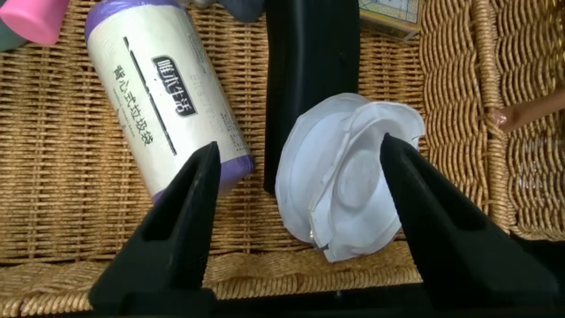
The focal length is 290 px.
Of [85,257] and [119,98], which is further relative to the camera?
[85,257]

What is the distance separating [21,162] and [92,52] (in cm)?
9.6

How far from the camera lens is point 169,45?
155 mm

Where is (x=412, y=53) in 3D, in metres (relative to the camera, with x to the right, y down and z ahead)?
(0.116, -0.089, 0.243)

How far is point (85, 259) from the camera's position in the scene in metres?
0.192

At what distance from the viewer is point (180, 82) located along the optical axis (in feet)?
0.502

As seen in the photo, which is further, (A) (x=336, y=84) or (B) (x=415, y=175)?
(A) (x=336, y=84)

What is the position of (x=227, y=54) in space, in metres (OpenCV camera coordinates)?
(-0.038, -0.078, 0.216)

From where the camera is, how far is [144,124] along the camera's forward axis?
0.151 metres

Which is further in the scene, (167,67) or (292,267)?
(292,267)

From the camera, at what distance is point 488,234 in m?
0.072

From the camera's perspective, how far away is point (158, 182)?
0.152 meters

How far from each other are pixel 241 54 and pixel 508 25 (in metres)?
0.237

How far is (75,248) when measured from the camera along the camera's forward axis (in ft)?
0.624

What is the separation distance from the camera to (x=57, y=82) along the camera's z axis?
197 mm

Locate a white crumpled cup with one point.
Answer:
(348, 180)

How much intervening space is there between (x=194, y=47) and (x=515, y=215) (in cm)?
29.0

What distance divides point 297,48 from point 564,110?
0.210 m
